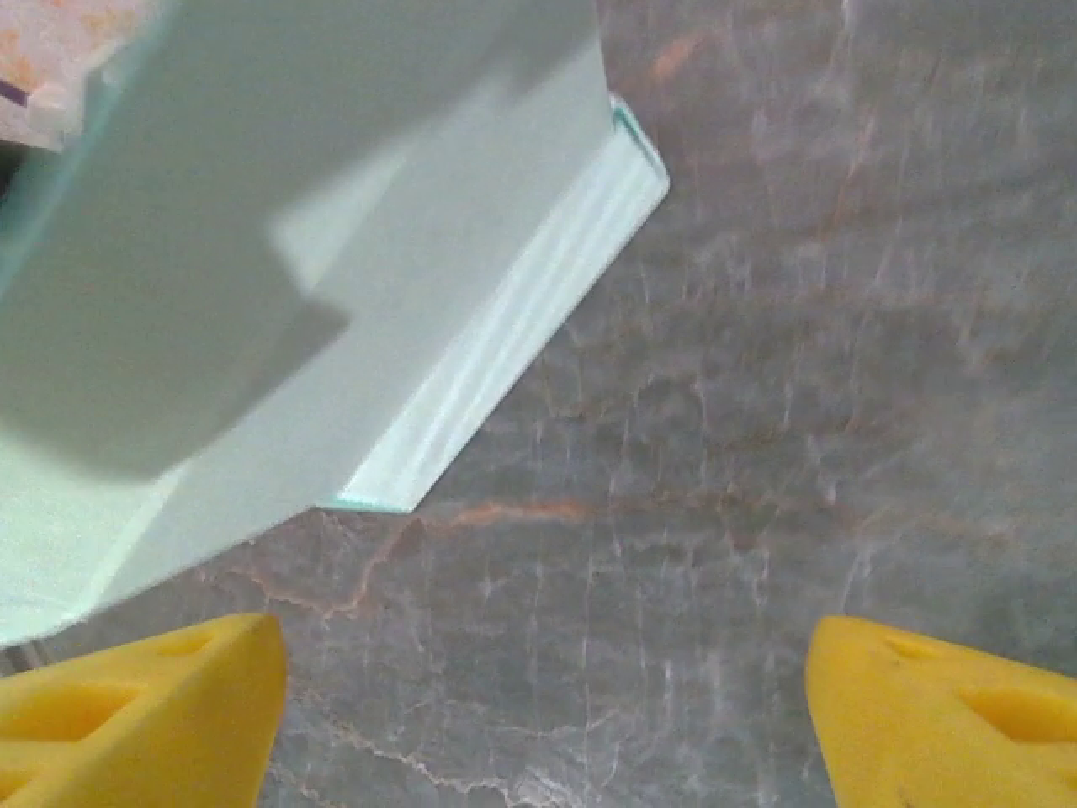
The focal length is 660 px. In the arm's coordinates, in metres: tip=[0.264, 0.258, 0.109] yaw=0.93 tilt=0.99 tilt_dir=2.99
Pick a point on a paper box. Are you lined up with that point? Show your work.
Paper box: at (320, 223)
Spot straight below the gripper: (766, 651)
Gap right in the image ≈ -0.027 m
Gap up in the image ≈ 0.067 m
Image right, in the arm's axes = (cos(yaw), sin(yaw)) = (cos(0.93), sin(0.93)) = (0.598, 0.802)
Image up, in the arm's axes = (-sin(yaw), cos(yaw)) = (-0.802, 0.598)
Move = gap right · image right + gap up · image up = -0.027 · (0.598, 0.802) + 0.067 · (-0.802, 0.598) = (-0.070, 0.018) m
Target = tip + move = (0.264, 0.258) + (-0.070, 0.018) = (0.194, 0.276) m
Distance to move = √((-0.070)² + 0.018²) = 0.072 m
Lined up (within 0.02 m)? 0.072 ≥ 0.02, so no
